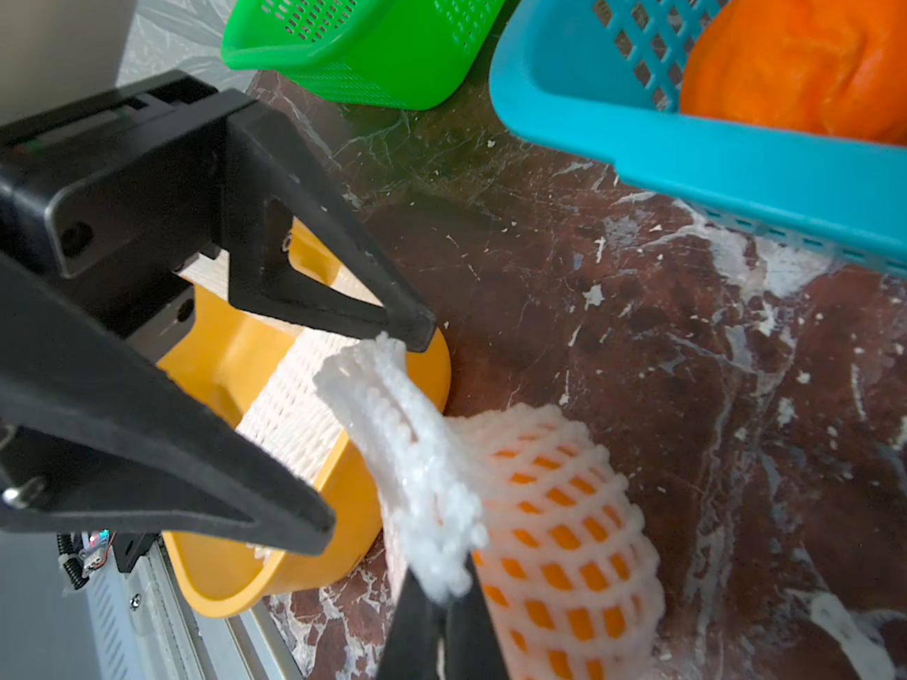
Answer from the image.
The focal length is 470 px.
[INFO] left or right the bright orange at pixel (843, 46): Right.
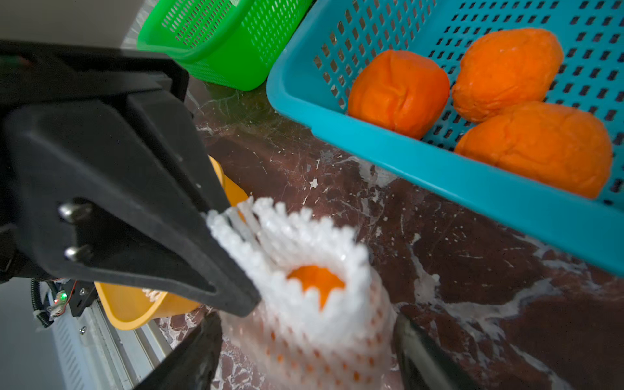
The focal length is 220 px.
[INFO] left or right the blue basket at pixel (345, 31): Right.
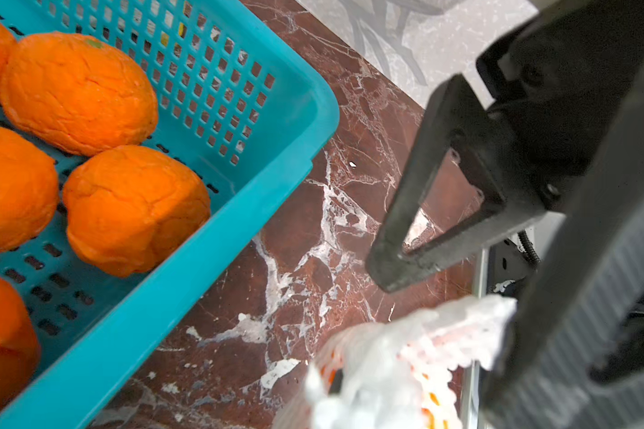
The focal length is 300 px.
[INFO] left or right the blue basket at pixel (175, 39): Left.
